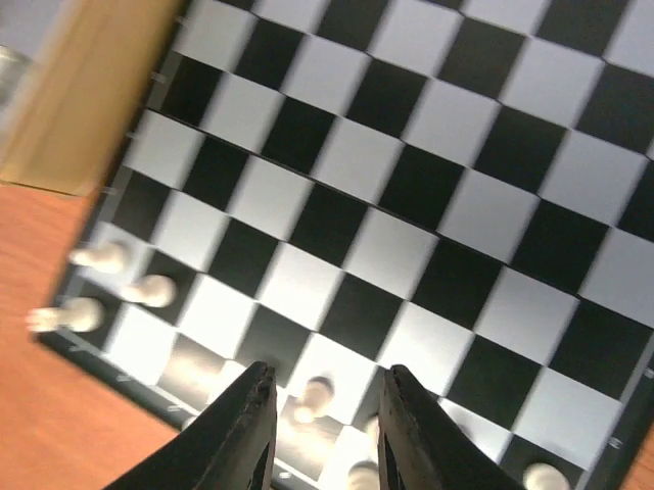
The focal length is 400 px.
[request] Say whether the spot at [139, 374] is located less than 100 millimetres from the camera that shot this.
[reply] no
[request] Which is further off, the spot at [646, 313] or the spot at [153, 293]?
[reply] the spot at [153, 293]
[request] The spot at [558, 163] is how far from the camera? Roughly is fine. Write numbers in words.
[reply] one hundred sixty-nine millimetres
[request] I need to know: is the spot at [515, 436] over 70 millimetres from the camera?
[reply] yes
[request] Could you tell me how far apart the spot at [558, 163] and the spot at [353, 88] really are? Roughly is fine. Write numbers in words.
[reply] ninety-seven millimetres
[request] Kindly provide the distance between the spot at [139, 374] and the spot at [646, 313]. Roughly is fine. Write numbers in words.
[reply] two hundred thirty-three millimetres
